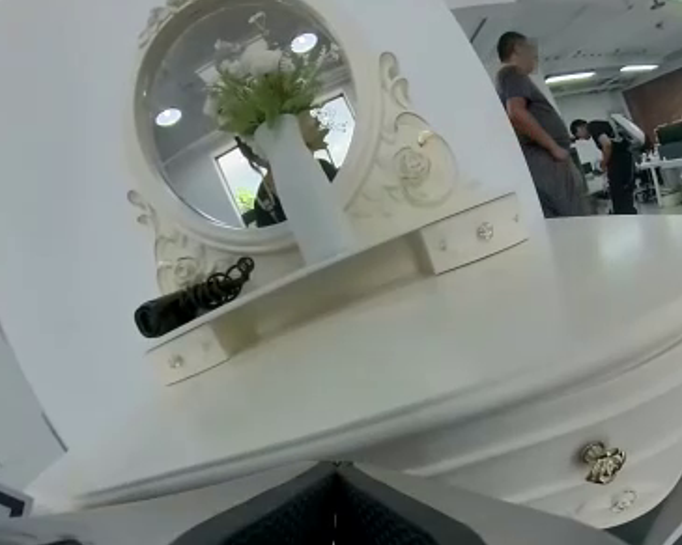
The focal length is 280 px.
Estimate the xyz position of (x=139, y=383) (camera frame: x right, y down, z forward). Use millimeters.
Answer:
(-517, 267, 588)

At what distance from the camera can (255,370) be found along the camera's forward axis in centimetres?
34.6

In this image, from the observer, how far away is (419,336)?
242 millimetres

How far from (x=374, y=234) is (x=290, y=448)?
1.405 ft

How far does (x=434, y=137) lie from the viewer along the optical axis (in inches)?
19.67

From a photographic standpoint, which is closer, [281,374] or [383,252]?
[281,374]

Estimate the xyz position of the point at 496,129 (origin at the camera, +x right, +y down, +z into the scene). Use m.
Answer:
(0.309, -0.297, 0.517)

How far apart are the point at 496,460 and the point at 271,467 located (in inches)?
5.95

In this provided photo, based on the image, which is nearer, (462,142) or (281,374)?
(281,374)

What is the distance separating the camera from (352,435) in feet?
0.490

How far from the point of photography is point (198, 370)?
0.451 metres

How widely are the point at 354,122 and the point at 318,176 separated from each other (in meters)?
0.159

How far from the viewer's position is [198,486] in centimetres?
15.8

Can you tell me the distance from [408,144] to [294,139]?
0.209 metres

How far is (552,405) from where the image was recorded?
13.6 cm

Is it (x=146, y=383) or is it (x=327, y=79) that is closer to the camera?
(x=327, y=79)

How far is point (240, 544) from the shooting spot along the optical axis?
0.160 ft

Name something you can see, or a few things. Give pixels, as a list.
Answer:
- brass knob (602,460)
